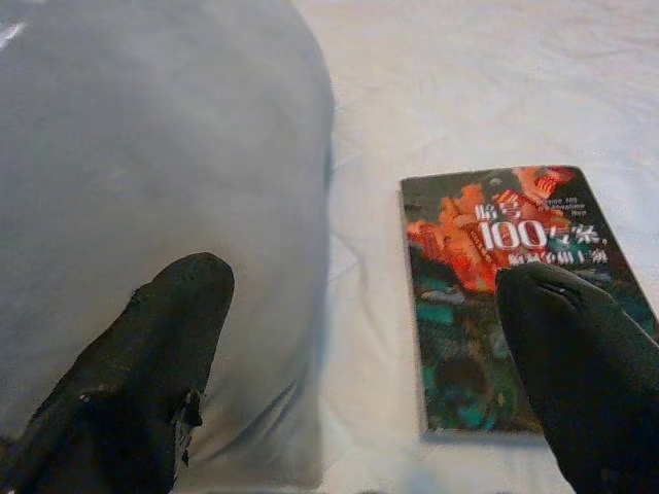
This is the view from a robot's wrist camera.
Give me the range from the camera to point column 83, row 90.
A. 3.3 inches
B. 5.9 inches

B.

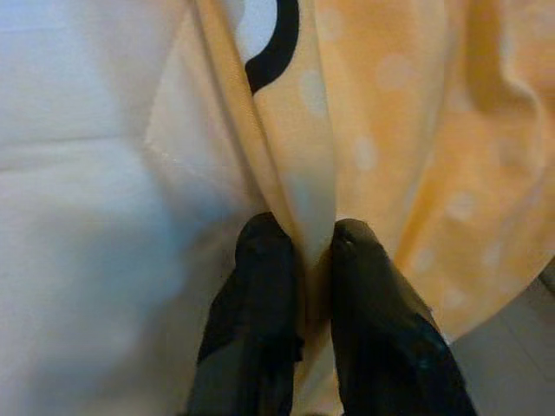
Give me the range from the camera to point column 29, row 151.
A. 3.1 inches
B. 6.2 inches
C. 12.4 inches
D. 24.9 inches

A.

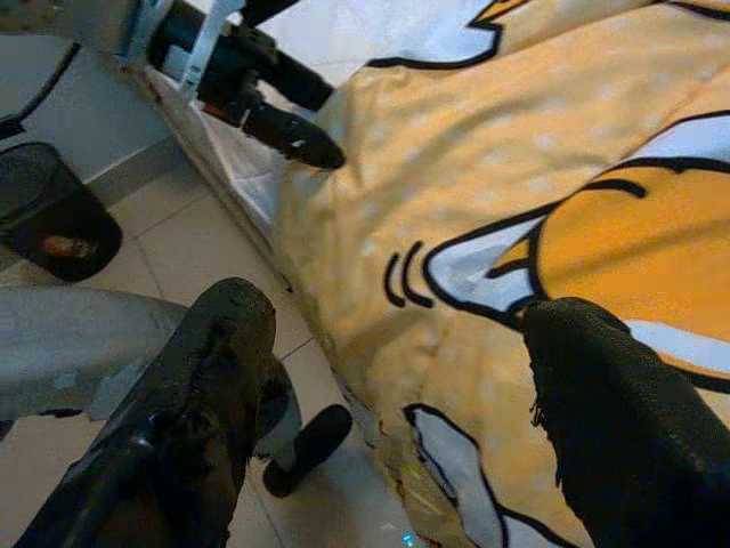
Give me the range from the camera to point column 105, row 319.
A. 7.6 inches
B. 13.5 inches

B.

